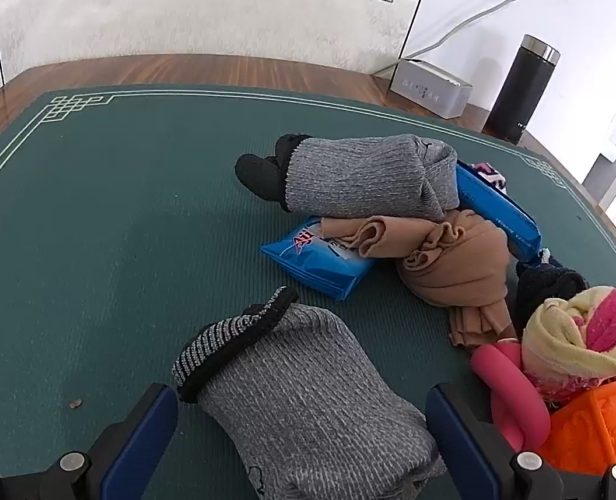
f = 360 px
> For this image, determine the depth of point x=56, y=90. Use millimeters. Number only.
343
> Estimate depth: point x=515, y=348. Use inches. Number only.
6
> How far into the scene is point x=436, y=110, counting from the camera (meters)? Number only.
0.50
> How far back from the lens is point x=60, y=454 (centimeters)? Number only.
10
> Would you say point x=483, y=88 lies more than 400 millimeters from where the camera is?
Yes.
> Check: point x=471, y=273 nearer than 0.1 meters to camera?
No.
